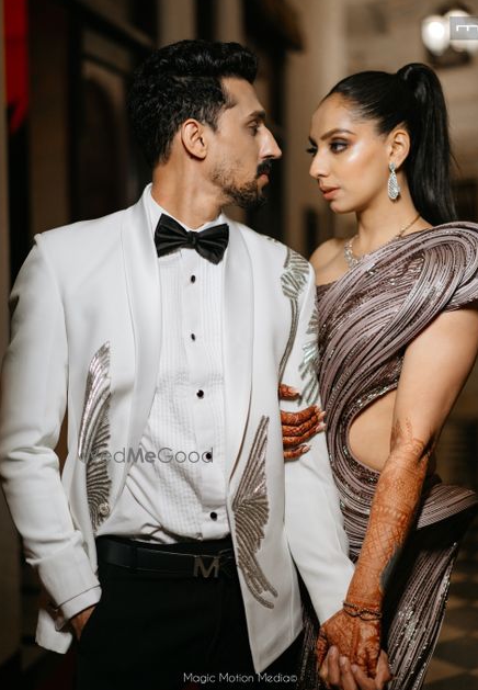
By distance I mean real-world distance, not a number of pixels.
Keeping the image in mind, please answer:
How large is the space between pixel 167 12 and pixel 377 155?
3470 millimetres

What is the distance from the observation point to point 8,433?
1.66 metres

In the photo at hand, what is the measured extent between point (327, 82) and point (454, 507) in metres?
9.44

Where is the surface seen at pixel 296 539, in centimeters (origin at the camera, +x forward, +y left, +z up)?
(180, -12, -41)

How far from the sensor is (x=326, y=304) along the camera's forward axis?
213 centimetres

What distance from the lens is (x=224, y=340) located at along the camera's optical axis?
5.58 feet

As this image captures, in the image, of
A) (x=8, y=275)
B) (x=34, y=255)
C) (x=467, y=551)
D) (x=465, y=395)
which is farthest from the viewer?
(x=465, y=395)

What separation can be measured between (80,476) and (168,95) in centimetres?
82

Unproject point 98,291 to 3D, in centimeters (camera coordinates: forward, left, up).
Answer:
(166, 28, 11)

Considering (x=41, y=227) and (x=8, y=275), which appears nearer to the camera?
(x=8, y=275)

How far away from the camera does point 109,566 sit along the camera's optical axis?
1.71 meters

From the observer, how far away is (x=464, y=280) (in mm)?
1907

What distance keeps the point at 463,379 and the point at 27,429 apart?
0.95 meters

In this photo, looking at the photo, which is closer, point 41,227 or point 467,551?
point 41,227

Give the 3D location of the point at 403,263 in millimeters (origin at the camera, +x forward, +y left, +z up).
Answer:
(2028, -396, 195)

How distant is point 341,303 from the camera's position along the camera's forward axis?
2.10 m

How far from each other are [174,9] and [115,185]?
1.16 metres

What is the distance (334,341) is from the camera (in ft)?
6.77

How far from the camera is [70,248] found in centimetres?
168

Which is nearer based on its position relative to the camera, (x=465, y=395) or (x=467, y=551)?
(x=467, y=551)

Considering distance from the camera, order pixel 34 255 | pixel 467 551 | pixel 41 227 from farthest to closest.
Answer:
pixel 467 551
pixel 41 227
pixel 34 255

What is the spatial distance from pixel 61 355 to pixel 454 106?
12.4 meters

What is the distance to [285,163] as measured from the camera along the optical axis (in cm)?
877
